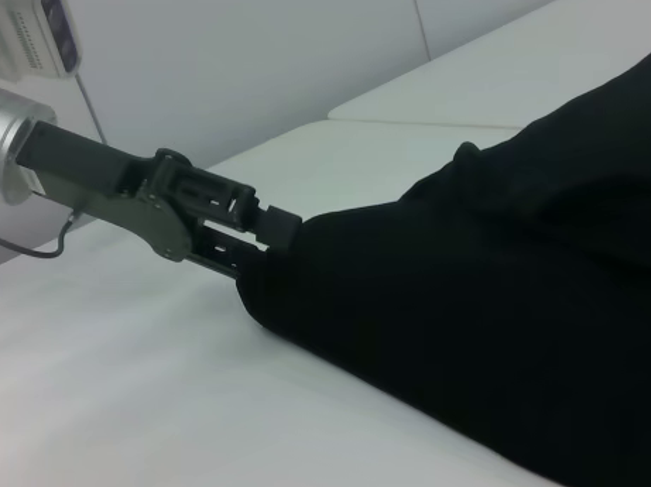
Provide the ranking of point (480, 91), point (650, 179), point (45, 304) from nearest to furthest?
point (650, 179) → point (45, 304) → point (480, 91)

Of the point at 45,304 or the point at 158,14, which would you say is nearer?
the point at 45,304

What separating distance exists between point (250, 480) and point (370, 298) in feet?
0.429

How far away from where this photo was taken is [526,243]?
0.452 metres

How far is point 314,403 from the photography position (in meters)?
0.378

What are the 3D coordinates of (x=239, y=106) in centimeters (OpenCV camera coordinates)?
(-9.1, -14.5, 89.4)

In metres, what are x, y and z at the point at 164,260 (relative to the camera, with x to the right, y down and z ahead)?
(-0.117, 0.012, 0.617)

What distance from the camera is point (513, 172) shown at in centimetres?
52.8

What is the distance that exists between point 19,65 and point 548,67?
48.4cm

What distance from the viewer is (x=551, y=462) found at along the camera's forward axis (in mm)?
298

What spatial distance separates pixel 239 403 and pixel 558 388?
0.476 feet

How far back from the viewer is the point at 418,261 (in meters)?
0.461

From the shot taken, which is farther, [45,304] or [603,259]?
[45,304]

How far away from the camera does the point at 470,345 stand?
37.8cm

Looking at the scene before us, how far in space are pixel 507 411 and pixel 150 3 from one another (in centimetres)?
62.5

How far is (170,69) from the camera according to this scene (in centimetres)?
84.9

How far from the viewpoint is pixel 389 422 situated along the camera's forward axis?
13.69 inches

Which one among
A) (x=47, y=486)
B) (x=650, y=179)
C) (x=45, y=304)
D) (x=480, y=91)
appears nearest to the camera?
(x=47, y=486)

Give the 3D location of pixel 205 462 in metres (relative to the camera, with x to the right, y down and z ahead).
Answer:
(-0.050, 0.091, 0.361)

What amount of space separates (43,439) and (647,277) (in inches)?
11.66

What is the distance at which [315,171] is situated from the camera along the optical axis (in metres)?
0.709

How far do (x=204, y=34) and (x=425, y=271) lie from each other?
0.499m

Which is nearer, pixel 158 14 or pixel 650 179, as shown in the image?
pixel 650 179
